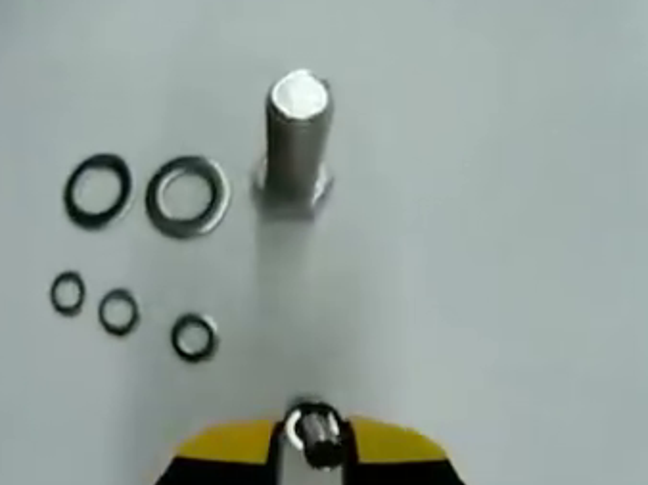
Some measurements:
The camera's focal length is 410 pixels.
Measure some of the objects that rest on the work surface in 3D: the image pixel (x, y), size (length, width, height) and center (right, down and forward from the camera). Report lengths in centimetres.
large silver bolt: [294, 177]; [2.2, 2.2, 6.6]; [-1.0, -2.5, 13.2] cm

